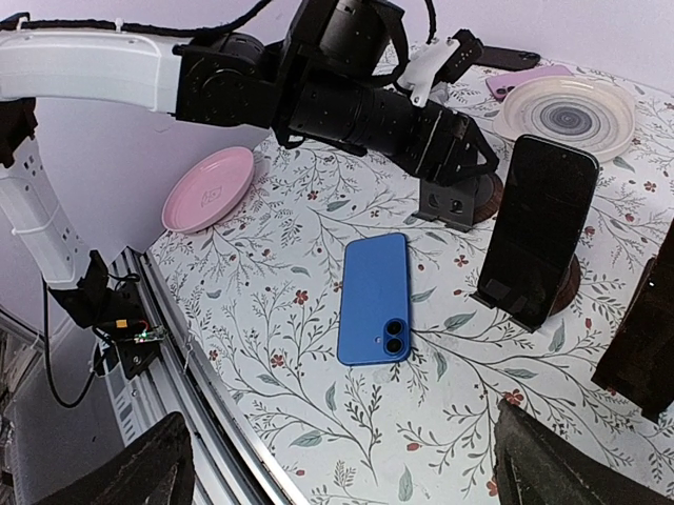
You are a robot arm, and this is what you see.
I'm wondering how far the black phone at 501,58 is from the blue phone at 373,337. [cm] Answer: Around 53.3 cm.
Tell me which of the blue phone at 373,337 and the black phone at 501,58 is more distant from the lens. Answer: The black phone.
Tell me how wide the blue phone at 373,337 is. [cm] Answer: Around 7.0 cm.
